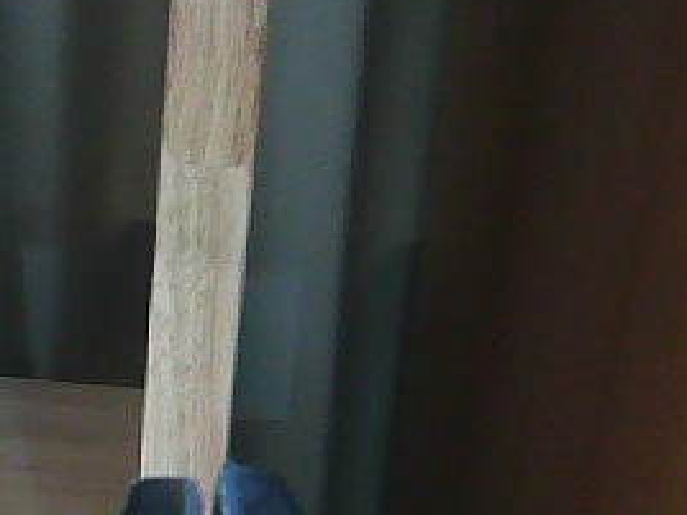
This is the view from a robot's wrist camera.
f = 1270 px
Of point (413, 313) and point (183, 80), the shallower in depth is point (183, 80).
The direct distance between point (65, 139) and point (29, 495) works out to 21 centimetres.
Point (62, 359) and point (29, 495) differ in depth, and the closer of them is point (29, 495).
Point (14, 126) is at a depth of 65 centimetres.
